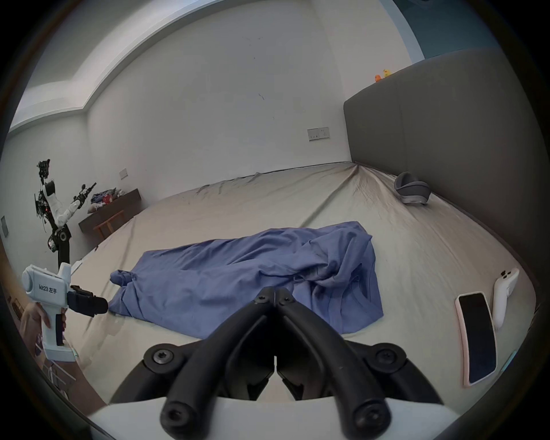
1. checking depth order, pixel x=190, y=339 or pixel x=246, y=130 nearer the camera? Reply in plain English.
Pixel x=190, y=339, by the look of it.
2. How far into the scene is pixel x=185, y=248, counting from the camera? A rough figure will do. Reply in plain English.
About 44 centimeters from the camera.
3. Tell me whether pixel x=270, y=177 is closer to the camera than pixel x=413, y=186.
no
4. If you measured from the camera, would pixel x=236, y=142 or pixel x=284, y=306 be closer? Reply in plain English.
pixel x=284, y=306
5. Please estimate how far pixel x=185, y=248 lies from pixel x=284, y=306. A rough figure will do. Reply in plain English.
approx 46 centimeters
